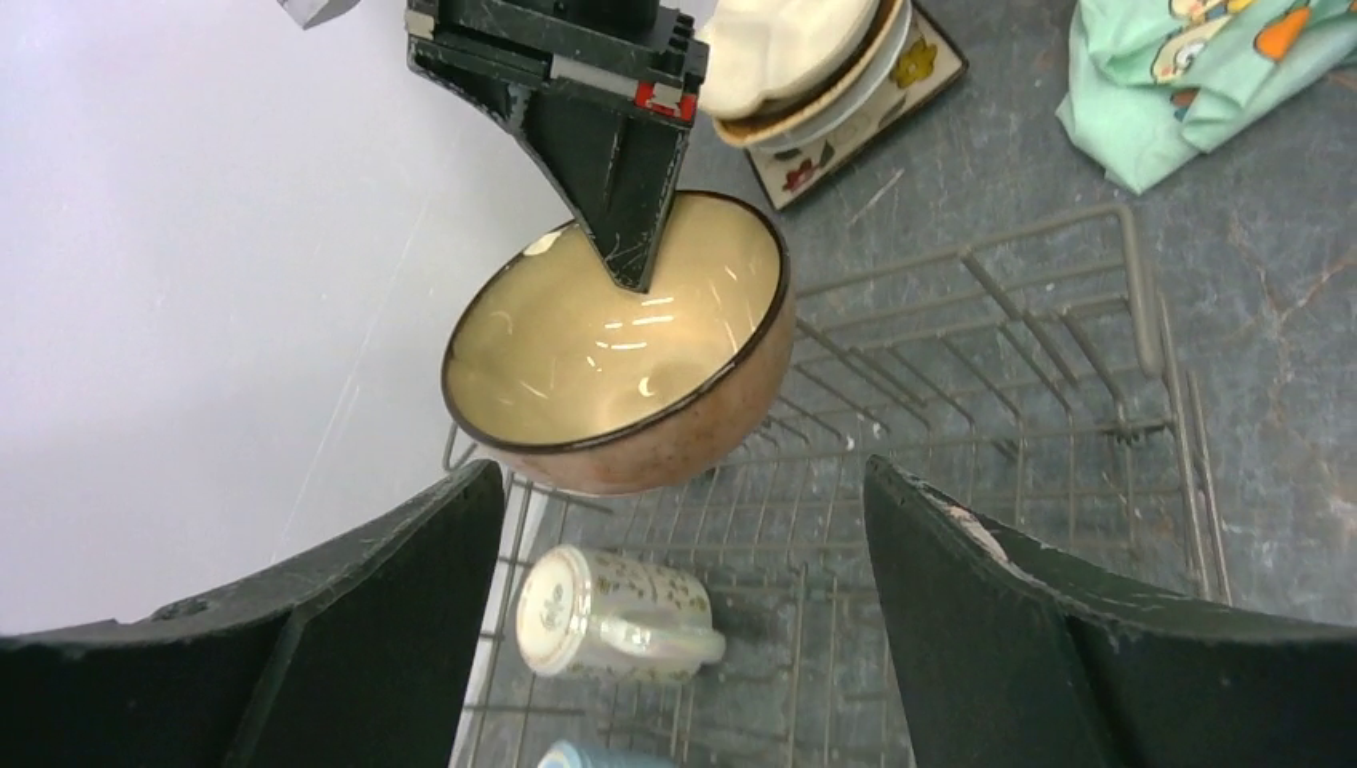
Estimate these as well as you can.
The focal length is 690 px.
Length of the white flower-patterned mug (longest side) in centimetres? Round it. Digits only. 14
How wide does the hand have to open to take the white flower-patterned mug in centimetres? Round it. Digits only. 8
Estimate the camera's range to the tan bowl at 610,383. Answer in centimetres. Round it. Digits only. 29
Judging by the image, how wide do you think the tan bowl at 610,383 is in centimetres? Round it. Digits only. 12
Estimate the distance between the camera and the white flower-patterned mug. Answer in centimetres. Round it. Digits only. 46
